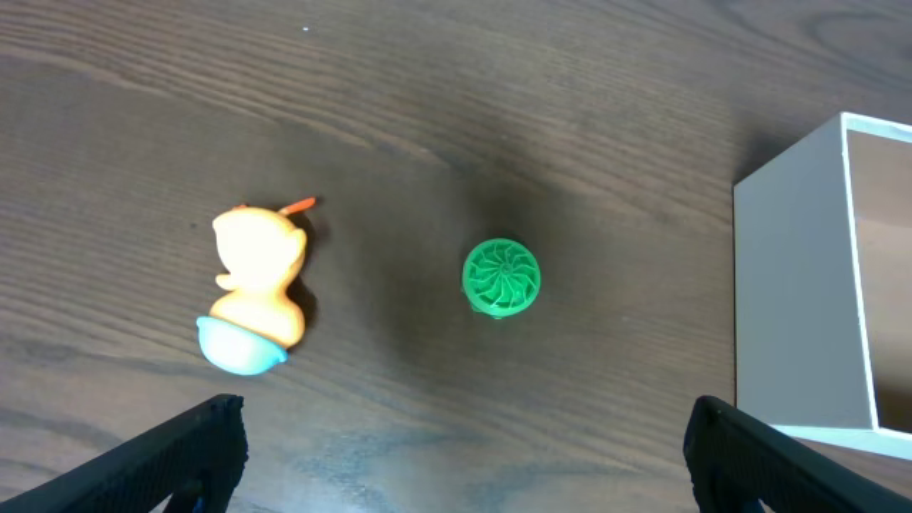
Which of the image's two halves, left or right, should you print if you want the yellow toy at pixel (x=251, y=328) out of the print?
right
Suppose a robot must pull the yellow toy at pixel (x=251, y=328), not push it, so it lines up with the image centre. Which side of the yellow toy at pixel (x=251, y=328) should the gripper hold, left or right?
right
